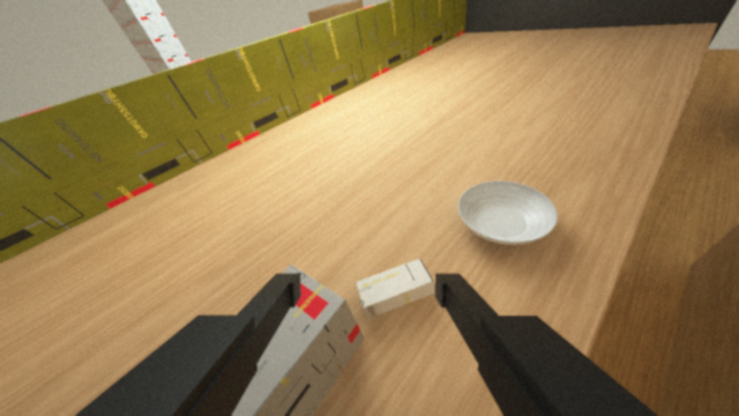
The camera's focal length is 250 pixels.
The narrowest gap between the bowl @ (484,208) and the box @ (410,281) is 2.8 inches.
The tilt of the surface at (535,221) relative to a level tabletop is 31°.
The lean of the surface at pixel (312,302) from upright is 90°.
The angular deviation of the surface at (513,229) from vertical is 90°.
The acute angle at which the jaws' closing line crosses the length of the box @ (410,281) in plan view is 17°.
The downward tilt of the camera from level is 41°.
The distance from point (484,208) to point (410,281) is 6.2 inches.
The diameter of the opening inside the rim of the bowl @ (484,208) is 4.1 inches.
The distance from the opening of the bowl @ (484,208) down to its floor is 0.9 inches.
